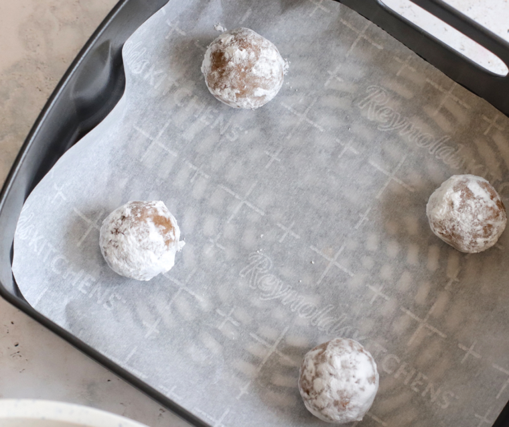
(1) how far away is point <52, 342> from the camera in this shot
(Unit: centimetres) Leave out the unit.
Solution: 35.3
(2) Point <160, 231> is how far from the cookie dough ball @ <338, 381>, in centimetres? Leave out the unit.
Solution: 10.8
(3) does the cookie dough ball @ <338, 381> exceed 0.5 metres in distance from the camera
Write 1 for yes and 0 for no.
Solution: 0
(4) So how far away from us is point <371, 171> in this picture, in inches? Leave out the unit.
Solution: 13.5
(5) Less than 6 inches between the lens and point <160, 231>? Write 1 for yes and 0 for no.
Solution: 0
